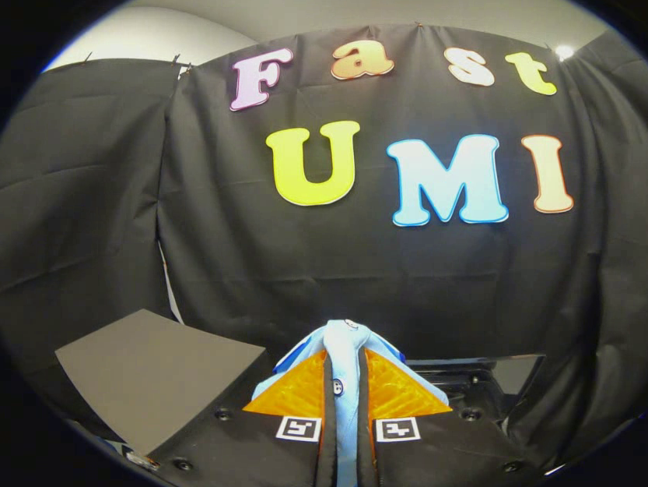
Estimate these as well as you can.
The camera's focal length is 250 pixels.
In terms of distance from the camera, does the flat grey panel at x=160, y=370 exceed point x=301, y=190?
no
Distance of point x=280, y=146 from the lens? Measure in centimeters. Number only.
80.4
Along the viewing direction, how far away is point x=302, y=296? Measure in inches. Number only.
33.4
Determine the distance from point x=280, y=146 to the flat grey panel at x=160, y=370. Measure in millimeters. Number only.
798
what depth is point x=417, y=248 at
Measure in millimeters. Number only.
721
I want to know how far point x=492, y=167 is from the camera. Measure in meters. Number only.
0.601
